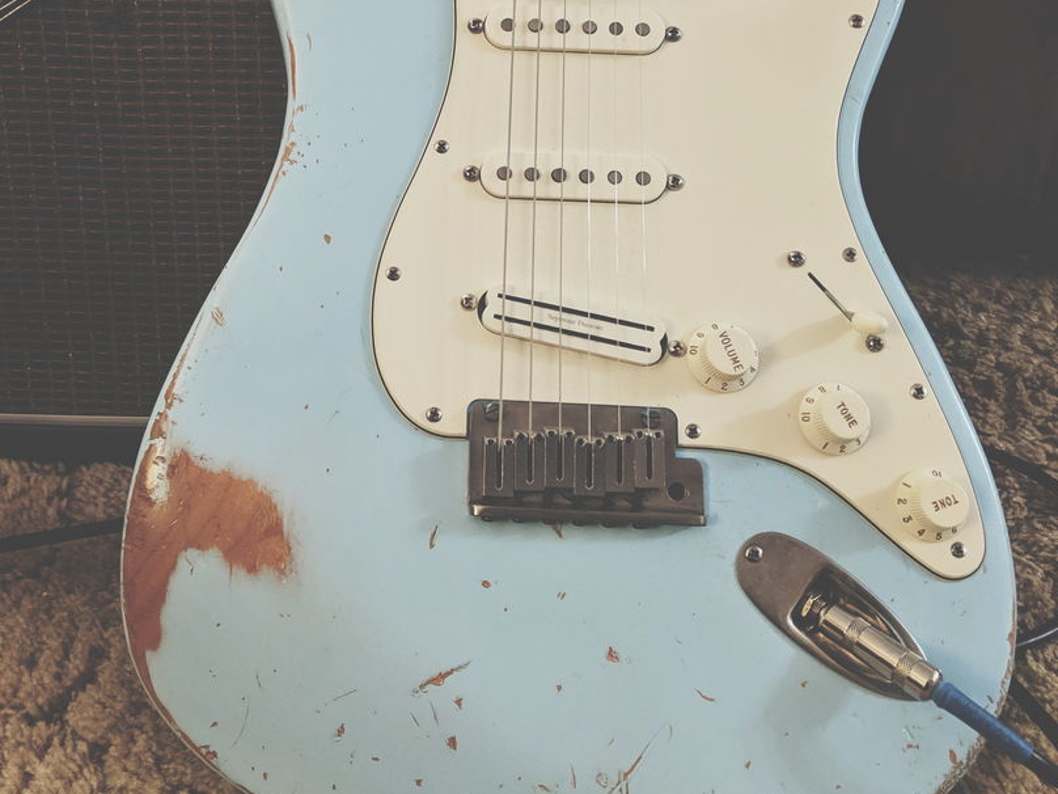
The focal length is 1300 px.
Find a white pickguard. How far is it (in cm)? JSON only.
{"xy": [685, 232], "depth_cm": 49.2}
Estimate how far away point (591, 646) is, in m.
0.453
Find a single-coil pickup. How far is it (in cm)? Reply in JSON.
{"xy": [579, 24], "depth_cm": 51.5}
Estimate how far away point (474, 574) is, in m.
0.458
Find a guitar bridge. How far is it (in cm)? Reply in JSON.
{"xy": [580, 465], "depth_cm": 46.4}
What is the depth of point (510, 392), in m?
0.478
